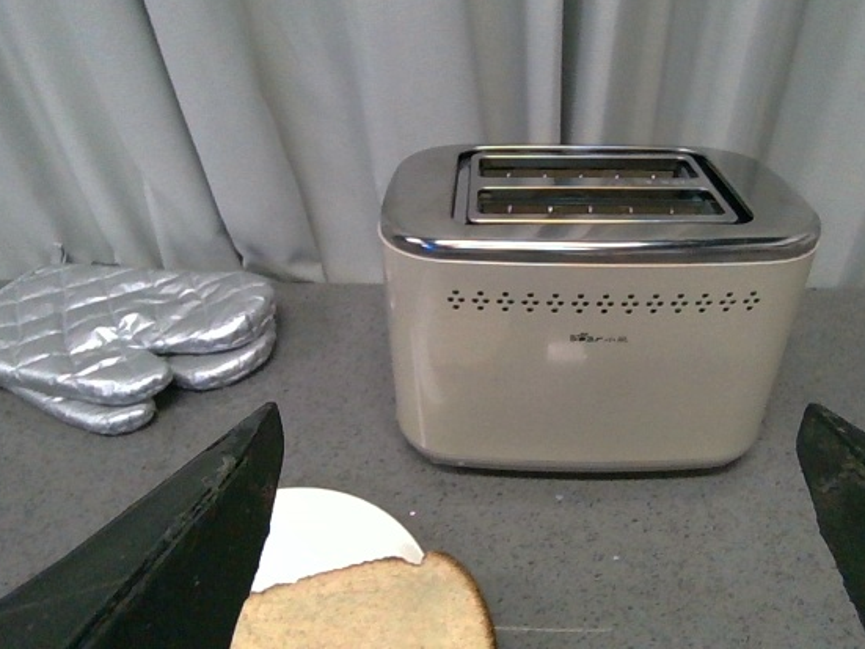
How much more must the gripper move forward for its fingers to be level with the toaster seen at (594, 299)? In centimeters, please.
20.5 centimeters forward.
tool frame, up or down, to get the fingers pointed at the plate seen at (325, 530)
In the tool frame, pointing straight at the plate seen at (325, 530) requires the gripper to move down.
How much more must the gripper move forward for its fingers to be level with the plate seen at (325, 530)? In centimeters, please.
16.8 centimeters forward.
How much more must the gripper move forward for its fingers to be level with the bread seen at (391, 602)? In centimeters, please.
11.4 centimeters forward.
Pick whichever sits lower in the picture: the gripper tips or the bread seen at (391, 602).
In the picture, the bread seen at (391, 602) appears lower than the gripper tips.
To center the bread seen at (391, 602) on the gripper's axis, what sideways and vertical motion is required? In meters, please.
Aligning the claw with the bread seen at (391, 602) in the tool frame takes 0.052 meters left and 0.228 meters down.
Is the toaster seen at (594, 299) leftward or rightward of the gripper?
It's right for the toaster seen at (594, 299).
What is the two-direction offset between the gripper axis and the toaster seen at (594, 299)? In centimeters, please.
It's 5.3 centimeters right and 10.5 centimeters down in the gripper's frame.
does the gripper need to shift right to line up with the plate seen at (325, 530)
no
